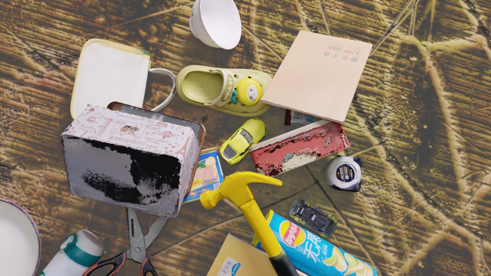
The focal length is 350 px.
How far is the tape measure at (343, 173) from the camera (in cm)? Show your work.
Endpoints: (324, 173), (361, 173)
Physical size ≈ 7.0 cm
Size in the image = 361 - 324 = 37 px
Distance = focal length × physical size / size in the image = 350 × 7.0 / 37 = 66.2 cm
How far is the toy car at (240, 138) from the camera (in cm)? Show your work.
Endpoints: (224, 159), (263, 122)
Physical size ≈ 10.3 cm
Size in the image = √((263 - 224)² + (159 - 122)²) = 54 px
Distance = focal length × physical size / size in the image = 350 × 10.3 / 54 = 66.8 cm
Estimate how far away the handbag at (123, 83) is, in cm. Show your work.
Endpoints: (74, 80), (175, 79)
Physical size ≈ 19.3 cm
Size in the image = √((175 - 74)² + (80 - 79)²) = 101 px
Distance = focal length × physical size / size in the image = 350 × 19.3 / 101 = 66.9 cm
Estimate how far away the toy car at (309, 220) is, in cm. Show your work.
Endpoints: (290, 205), (334, 230)
Physical size ≈ 9.4 cm
Size in the image = √((334 - 290)² + (230 - 205)²) = 51 px
Distance = focal length × physical size / size in the image = 350 × 9.4 / 51 = 64.5 cm
